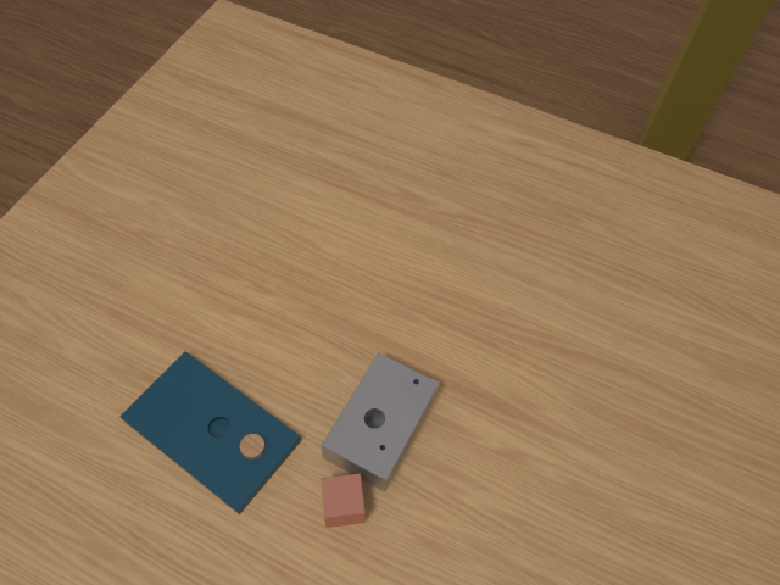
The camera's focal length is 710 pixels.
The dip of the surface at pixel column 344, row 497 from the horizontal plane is 0°.
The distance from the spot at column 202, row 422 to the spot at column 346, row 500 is 158 mm.
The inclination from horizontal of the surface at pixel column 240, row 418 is 0°.
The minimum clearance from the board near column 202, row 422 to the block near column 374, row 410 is 26 mm.
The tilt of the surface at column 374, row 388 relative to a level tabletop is 0°.
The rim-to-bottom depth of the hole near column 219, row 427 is 7 mm.
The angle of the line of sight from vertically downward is 32°.
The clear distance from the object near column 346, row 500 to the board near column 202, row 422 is 45 mm.
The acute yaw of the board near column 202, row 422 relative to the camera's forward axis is 57°.
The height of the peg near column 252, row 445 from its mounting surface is 6 mm.
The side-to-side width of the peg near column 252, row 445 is 22 mm.
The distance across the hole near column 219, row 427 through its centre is 21 mm.
